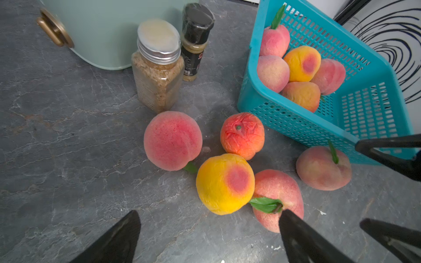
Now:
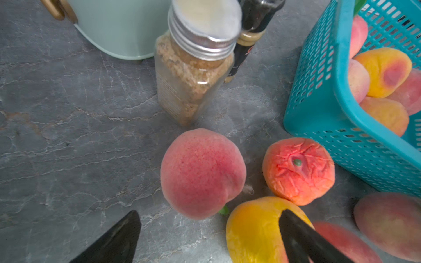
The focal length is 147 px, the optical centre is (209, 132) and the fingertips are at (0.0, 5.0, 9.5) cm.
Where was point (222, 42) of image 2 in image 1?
[168, 54]
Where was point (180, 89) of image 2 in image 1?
[150, 84]
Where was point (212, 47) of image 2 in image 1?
[163, 57]
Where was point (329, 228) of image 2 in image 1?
[266, 171]
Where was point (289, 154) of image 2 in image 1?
[233, 123]
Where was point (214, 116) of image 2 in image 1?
[183, 106]
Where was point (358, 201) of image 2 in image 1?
[298, 158]
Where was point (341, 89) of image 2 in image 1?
[251, 75]
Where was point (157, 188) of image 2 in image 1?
[144, 160]
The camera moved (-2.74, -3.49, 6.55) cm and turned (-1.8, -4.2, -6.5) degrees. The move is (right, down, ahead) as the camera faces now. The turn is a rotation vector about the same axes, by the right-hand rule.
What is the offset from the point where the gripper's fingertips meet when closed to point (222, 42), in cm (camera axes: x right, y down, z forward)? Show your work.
Same point in image 1: (168, 54)
Lens distortion: small
With the camera's turn undone = (168, 54) rotated by (1.8, 4.2, 6.5) degrees = (188, 46)
Shift in x = 188 − 222 = -34 px
Pixels from centre = 188 − 209 = -21 px
Depth = (focal length × move right − pixels from centre × move ahead) ÷ shift = (147 × (-2.74) − (-21) × 6.55) ÷ (-34) = (-402.78 − (-137.55)) ÷ (-34) = -265.23 ÷ (-34) = 7.8 cm
Right of the camera ≈ 0.7 cm
Down from the camera ≈ -4.5 cm
Offset = (right, down, depth) − fingertips = (0.7, -4.5, 7.8) − (0.0, 5.0, 9.5) = (0.7, -9.5, -1.7) cm
Between the fingers? no
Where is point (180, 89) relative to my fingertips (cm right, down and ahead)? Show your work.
Same point in image 1: (150, 84)
Lens distortion: small, but non-square pixels can throw off triangulation
Depth ≈ 11.2 cm
Right of the camera ≈ -2.2 cm
Down from the camera ≈ -3.1 cm
Offset = (right, down, depth) − fingertips = (-2.2, -3.1, 11.2) − (0.0, 5.0, 9.5) = (-2.2, -8.1, 1.7) cm
Between the fingers? no
